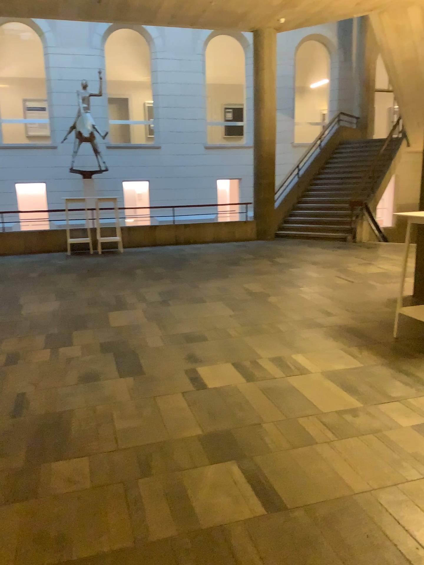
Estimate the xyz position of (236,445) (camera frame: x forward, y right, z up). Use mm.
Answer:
(2711, 146, -981)

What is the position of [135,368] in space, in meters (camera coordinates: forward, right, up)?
(3.87, -0.63, -0.76)

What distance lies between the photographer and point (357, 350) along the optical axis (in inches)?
162

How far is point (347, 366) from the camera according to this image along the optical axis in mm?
3789

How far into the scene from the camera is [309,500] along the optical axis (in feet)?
7.32

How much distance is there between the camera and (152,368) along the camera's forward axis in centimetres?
387

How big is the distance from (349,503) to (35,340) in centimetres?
333

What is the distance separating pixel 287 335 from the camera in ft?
15.0

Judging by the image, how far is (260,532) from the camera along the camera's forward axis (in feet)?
6.72

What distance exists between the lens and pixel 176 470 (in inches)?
98.1

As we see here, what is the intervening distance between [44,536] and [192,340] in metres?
2.60

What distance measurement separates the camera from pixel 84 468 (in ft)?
8.28

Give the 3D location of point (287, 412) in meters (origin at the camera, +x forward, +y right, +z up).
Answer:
(3.07, 0.50, -0.89)

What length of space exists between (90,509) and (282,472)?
3.20ft

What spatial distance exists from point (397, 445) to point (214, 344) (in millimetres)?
2050

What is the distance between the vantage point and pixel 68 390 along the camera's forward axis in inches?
136

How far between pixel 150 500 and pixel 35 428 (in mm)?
1065
